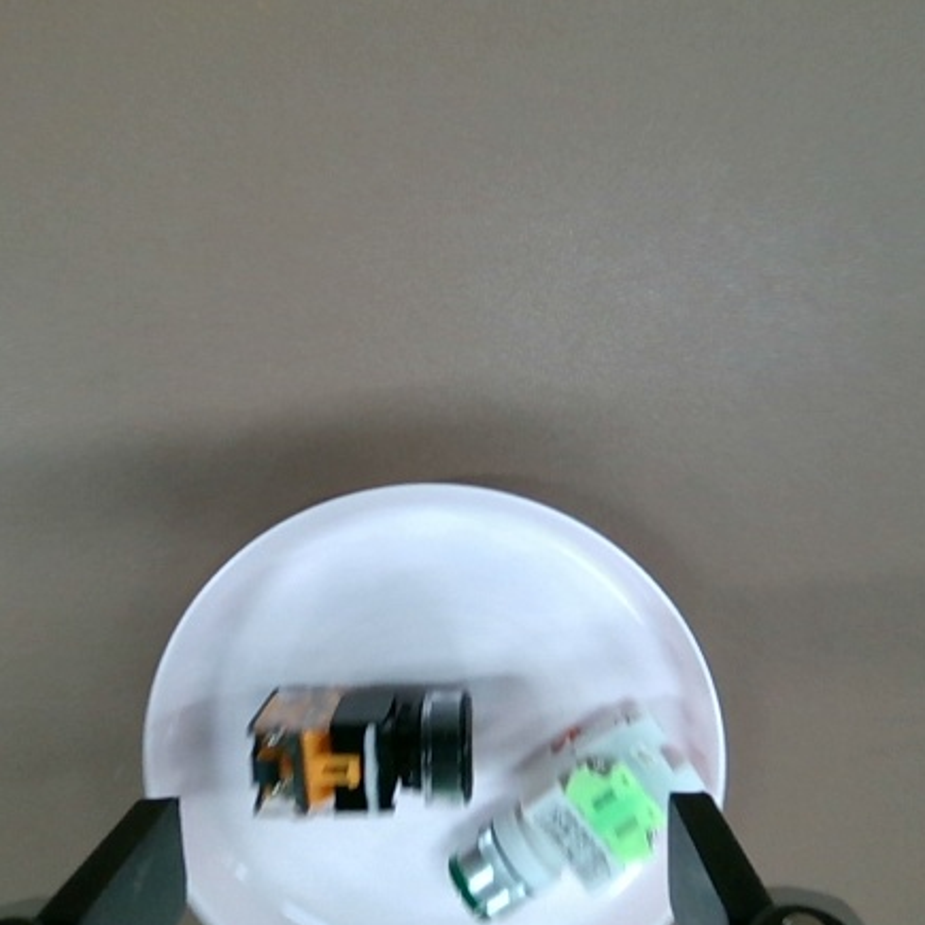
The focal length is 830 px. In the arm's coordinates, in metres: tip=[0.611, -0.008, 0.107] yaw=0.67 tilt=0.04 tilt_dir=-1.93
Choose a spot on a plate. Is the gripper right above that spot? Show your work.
Plate: pixel (481, 590)
Spot straight below the gripper: (454, 645)
Error right in the image ≈ 0.009 m
Error up in the image ≈ 0.019 m
Image right, in the arm's axes = (cos(yaw), sin(yaw)) = (cos(0.67), sin(0.67)) = (0.784, 0.621)
Image up, in the arm's axes = (-sin(yaw), cos(yaw)) = (-0.621, 0.784)
Move = error right × image right + error up × image up = 0.009 × (0.784, 0.621) + 0.019 × (-0.621, 0.784) = (-0.005, 0.020) m
Target = tip + move = (0.611, -0.008) + (-0.005, 0.020) = (0.606, 0.012) m
Length of the move = √((-0.005)² + 0.020²) = 0.021 m
Lined up (within 0.02 m)? 0.021 ≥ 0.02, so no
